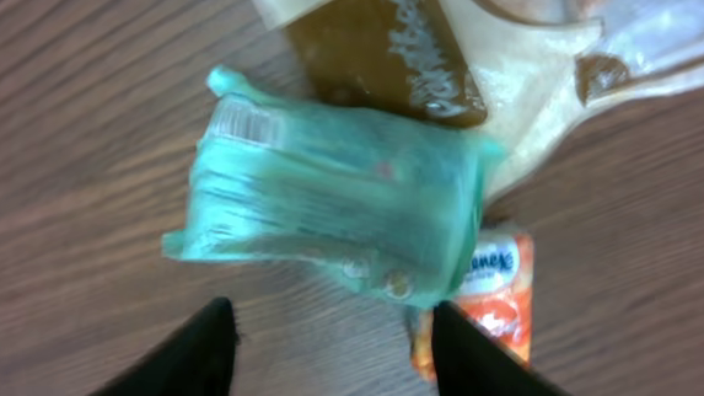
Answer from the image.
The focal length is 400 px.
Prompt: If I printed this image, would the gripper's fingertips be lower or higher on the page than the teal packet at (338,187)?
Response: lower

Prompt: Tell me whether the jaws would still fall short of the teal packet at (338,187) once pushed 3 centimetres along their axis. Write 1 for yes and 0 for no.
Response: 1

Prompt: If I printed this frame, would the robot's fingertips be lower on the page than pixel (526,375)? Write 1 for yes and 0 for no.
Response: 0

